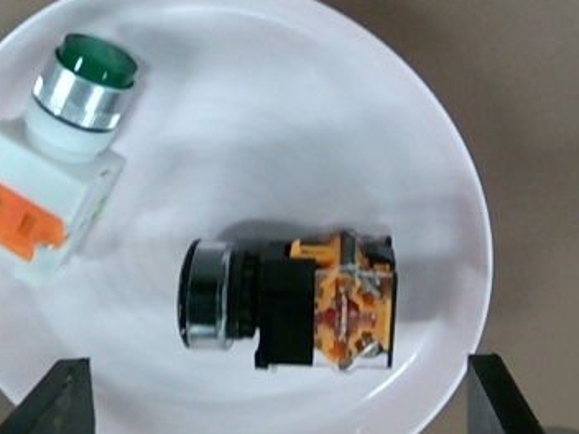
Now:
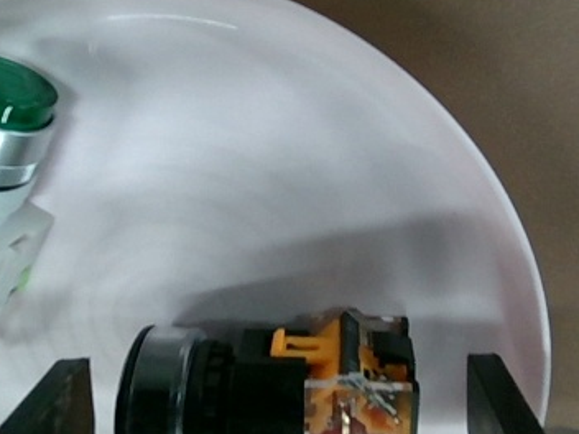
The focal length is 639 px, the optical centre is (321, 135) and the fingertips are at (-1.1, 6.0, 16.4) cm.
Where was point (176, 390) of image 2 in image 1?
[222, 283]
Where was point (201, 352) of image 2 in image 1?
[237, 259]
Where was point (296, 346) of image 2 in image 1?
[309, 251]
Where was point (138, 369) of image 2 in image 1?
[194, 266]
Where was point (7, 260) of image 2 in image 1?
[98, 185]
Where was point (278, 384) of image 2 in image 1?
[295, 274]
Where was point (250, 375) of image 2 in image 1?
[275, 268]
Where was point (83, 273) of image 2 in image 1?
[146, 202]
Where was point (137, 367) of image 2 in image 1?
[192, 265]
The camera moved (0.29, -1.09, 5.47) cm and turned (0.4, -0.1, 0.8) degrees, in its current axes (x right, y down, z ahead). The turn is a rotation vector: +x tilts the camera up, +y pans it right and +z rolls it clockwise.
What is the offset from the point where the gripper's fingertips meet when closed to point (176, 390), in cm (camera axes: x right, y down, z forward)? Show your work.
In image 1: (222, 283)
Lens distortion: small
Without the rotation = (222, 283) rotated by (-0.4, 0.1, -0.8) degrees = (225, 289)
Parallax in y = 289 - 390 = -101 px
Pixels from centre = 289 - 135 = 154 px
Depth = (focal length * move down - pixels from centre * move ahead) / parallax = (639 * (-1.09) - 154 * 5.47) / (-101) = (-696.51 - 842.38) / (-101) = -1538.89 / (-101) = 15.2 cm
Right of the camera = (x - centre x) * depth / focal length = (176 - 321) * 15.2 / 639 = -3.4 cm
Down from the camera = (y - centre y) * depth / focal length = (390 - 135) * 15.2 / 639 = 6.1 cm
From the fingertips = (right, down, depth) - fingertips = (-3.4, 6.1, 15.2) - (-1.1, 6.0, 16.4) = (-2.3, 0.1, -1.2) cm
Between the fingers? maybe
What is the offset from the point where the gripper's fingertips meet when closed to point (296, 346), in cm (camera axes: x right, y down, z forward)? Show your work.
In image 1: (309, 251)
Lens distortion: small
Without the rotation = (309, 251) rotated by (-0.4, 0.1, -0.8) degrees = (312, 256)
Parallax in y = 256 - 346 = -90 px
Pixels from centre = 256 - 135 = 121 px
Depth = (focal length * move down - pixels from centre * move ahead) / parallax = (639 * (-1.09) - 121 * 5.47) / (-90) = (-696.51 - 661.87) / (-90) = -1358.38 / (-90) = 15.1 cm
Right of the camera = (x - centre x) * depth / focal length = (296 - 321) * 15.1 / 639 = -0.6 cm
Down from the camera = (y - centre y) * depth / focal length = (346 - 135) * 15.1 / 639 = 5.0 cm
From the fingertips = (right, down, depth) - fingertips = (-0.6, 5.0, 15.1) - (-1.1, 6.0, 16.4) = (0.5, -1.0, -1.3) cm
Between the fingers? maybe
